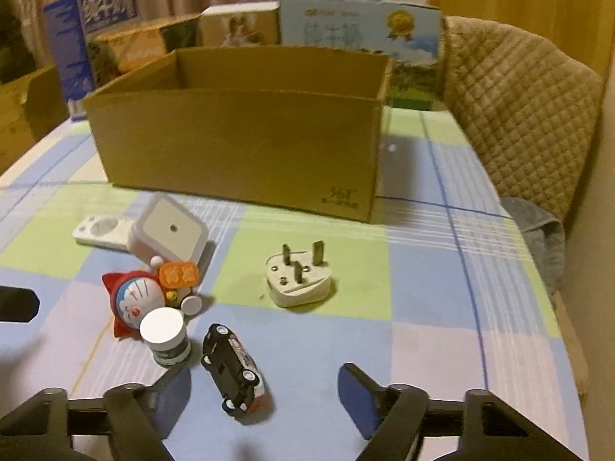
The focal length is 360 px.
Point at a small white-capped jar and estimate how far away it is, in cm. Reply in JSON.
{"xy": [164, 335], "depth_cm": 22.9}
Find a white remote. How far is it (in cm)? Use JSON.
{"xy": [101, 232], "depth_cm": 34.6}
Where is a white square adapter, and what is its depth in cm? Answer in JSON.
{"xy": [170, 232], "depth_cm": 29.4}
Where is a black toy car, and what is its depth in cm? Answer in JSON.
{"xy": [233, 374], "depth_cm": 19.7}
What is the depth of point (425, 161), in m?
0.430
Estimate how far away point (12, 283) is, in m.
0.322
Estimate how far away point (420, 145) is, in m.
0.463
